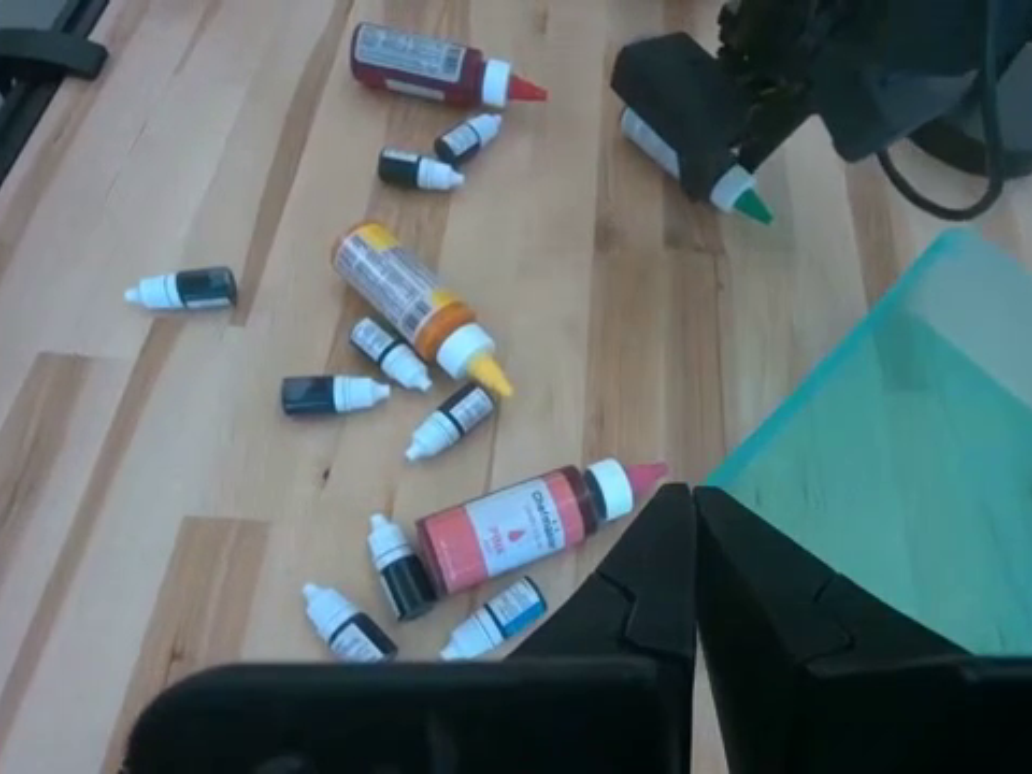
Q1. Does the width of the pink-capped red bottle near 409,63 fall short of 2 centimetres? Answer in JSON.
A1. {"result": false}

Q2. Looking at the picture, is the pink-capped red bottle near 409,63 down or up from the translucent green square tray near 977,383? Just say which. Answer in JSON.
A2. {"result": "up"}

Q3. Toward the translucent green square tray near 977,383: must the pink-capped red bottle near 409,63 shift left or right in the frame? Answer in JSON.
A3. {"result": "right"}

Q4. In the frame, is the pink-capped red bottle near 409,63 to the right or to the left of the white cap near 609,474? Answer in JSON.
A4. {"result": "left"}

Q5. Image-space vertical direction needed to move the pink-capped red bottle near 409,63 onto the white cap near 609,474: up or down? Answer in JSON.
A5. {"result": "down"}

